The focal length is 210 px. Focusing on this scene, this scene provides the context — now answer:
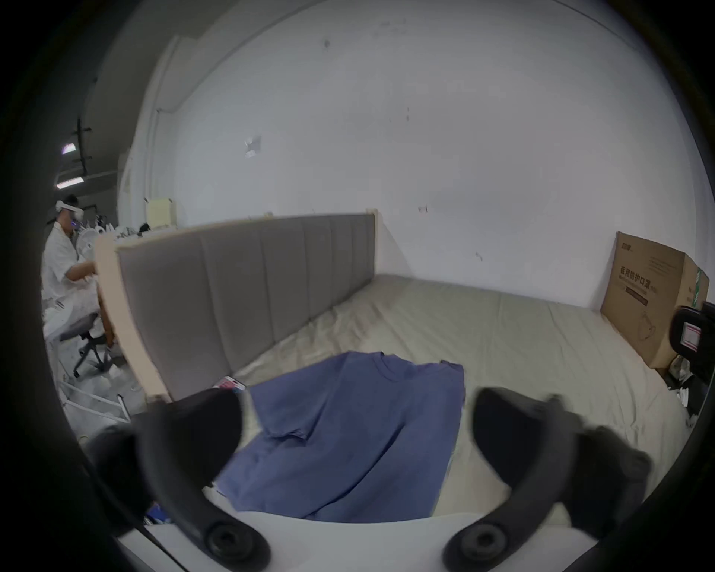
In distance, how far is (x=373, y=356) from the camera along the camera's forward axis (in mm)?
487

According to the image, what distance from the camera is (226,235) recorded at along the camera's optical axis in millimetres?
381

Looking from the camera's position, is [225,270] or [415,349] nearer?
[225,270]

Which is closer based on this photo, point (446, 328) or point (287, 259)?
point (287, 259)

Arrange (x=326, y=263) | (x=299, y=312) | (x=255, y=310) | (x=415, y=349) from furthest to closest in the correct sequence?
(x=326, y=263) → (x=299, y=312) → (x=415, y=349) → (x=255, y=310)

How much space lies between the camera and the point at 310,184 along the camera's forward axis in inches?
50.42

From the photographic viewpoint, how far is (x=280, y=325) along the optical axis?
1.882 ft

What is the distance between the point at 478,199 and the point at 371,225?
1.938 feet

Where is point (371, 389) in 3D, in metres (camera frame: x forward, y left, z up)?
(0.397, -0.028, -0.209)

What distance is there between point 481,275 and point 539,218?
18.15 inches

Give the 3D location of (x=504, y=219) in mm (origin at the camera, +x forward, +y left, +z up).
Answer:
(883, -756, 348)

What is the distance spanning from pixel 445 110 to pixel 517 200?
2.007 ft

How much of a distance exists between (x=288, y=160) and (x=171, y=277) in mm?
1348

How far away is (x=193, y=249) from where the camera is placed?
0.316m

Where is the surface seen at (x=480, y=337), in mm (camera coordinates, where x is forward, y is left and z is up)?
(593, -392, -162)

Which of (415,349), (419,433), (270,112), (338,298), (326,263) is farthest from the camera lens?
(270,112)

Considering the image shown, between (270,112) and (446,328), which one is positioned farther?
(270,112)

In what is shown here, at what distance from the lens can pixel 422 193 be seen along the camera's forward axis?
40.60 inches

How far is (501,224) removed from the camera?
0.899 m

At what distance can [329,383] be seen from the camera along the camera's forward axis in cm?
40.8

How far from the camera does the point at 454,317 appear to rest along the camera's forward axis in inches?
28.64

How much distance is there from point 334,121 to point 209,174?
4.989 ft

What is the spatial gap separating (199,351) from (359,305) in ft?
1.960
